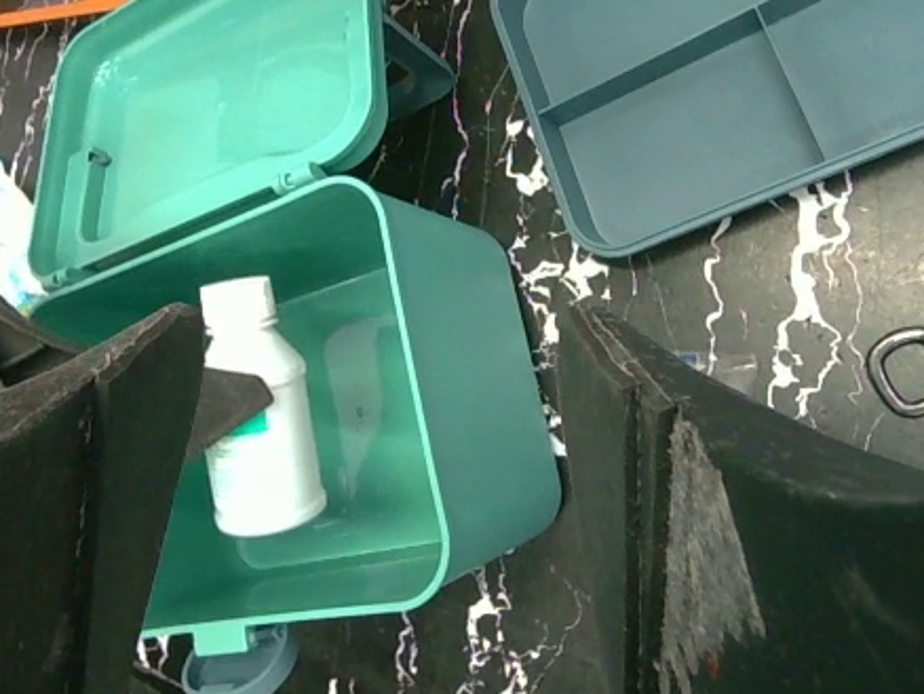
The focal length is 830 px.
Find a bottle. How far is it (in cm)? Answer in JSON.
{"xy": [258, 441], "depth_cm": 32.1}
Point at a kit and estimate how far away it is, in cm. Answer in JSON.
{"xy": [475, 389], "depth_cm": 32.7}
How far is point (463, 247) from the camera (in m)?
0.36
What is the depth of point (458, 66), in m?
0.44
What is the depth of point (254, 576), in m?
0.45
